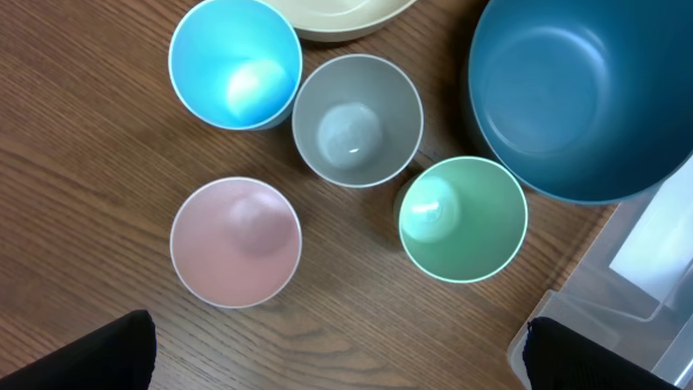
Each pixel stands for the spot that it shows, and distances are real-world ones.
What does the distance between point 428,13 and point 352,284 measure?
8.94 inches

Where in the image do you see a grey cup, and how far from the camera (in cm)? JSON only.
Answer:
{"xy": [357, 118], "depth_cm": 30.1}

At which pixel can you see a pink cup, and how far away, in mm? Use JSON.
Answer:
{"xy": [235, 242], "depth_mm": 292}

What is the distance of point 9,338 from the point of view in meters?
0.30

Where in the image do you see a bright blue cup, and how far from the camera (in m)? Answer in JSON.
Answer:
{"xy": [235, 61], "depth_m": 0.284}

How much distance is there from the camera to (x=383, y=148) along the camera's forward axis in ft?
0.97

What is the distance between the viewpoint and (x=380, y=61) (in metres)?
0.22

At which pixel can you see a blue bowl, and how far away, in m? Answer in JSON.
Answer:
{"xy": [594, 84], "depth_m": 0.309}

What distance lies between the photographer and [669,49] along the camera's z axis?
0.27 m

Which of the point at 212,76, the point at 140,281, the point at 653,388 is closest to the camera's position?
the point at 653,388

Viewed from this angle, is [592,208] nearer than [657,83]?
No

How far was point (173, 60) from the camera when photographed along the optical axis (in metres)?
0.21

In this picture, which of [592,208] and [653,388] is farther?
[592,208]

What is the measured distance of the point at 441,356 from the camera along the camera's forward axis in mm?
315

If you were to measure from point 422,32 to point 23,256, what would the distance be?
1.198 feet

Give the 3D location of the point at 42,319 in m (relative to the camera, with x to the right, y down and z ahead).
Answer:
(-0.244, 0.100, 0.299)

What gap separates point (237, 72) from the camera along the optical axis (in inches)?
11.57

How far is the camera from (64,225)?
29.7 cm

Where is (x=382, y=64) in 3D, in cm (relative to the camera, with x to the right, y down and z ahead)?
(2.1, -7.6, 22.3)

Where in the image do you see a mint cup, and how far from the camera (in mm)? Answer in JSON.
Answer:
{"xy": [464, 218], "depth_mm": 300}

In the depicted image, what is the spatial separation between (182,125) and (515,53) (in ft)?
0.90

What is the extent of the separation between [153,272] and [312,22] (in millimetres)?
234
